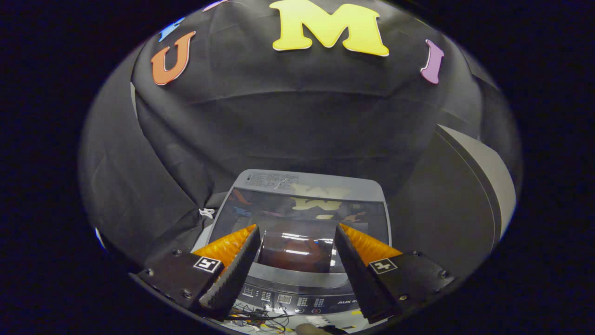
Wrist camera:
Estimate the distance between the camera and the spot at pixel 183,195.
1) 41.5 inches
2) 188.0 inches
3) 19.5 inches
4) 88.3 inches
3
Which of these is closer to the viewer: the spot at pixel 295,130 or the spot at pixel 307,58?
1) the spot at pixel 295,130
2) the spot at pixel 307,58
2
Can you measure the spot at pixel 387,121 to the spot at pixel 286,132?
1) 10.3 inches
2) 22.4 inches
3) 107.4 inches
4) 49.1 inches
1
